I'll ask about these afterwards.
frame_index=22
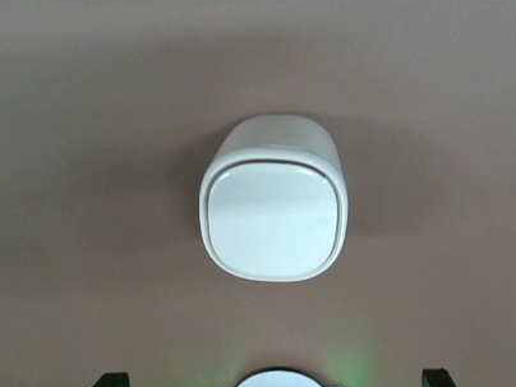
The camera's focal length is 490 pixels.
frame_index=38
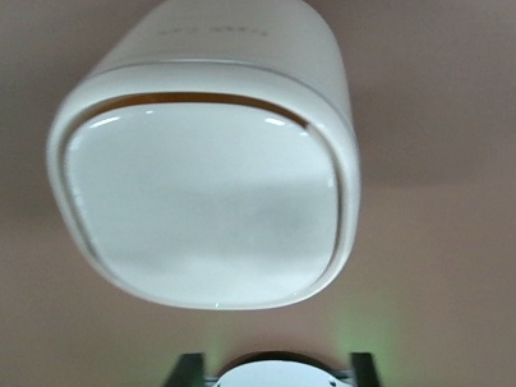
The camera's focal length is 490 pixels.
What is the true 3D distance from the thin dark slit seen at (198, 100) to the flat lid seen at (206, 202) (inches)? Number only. 1.8
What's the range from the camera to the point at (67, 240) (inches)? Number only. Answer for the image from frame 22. 25.2
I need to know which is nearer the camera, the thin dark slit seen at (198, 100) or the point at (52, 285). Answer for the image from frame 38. thin dark slit seen at (198, 100)
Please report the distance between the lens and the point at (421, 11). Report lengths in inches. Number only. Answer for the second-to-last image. 18.8
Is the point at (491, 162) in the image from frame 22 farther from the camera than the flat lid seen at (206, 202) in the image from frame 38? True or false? True
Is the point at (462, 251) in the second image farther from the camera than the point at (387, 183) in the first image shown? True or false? False
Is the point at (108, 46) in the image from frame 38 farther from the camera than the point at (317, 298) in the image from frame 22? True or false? False
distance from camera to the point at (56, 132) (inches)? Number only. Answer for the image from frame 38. 8.0
